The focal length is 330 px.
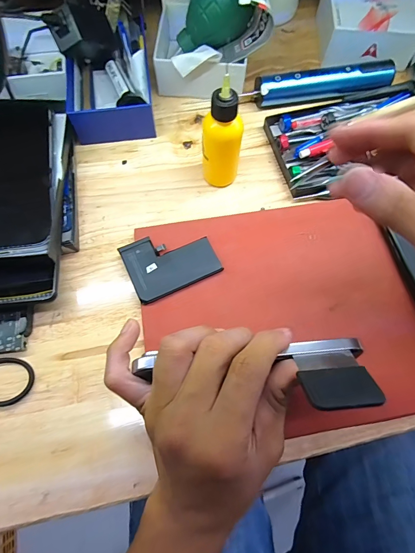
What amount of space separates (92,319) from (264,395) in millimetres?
164

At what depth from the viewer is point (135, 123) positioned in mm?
350

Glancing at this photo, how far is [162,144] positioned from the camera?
35.3 centimetres

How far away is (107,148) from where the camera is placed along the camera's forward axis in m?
0.352

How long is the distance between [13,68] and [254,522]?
1.878 feet

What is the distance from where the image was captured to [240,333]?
19.6 cm

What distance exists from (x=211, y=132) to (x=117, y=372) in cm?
20.4

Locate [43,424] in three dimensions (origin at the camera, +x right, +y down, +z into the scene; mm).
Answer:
(-125, 113, 251)

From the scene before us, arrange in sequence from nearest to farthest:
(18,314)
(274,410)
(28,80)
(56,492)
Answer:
(274,410), (56,492), (18,314), (28,80)

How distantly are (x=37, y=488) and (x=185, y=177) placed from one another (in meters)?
0.292

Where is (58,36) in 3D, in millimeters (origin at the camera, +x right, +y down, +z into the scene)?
(-143, -231, 318)

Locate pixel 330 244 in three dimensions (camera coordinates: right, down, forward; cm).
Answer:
(11.1, -2.9, 29.8)

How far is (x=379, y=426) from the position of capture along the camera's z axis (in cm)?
25.4

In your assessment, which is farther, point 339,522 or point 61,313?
point 339,522

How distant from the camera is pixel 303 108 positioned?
1.204ft

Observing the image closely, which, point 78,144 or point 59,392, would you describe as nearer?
point 59,392

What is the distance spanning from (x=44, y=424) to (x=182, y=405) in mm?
145

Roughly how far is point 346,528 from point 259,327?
29.2cm

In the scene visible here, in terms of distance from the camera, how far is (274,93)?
356 mm

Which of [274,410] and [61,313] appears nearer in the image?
[274,410]

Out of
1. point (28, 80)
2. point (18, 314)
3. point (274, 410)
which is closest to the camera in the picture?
point (274, 410)

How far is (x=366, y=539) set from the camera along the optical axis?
14.36 inches

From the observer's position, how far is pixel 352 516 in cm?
37.9
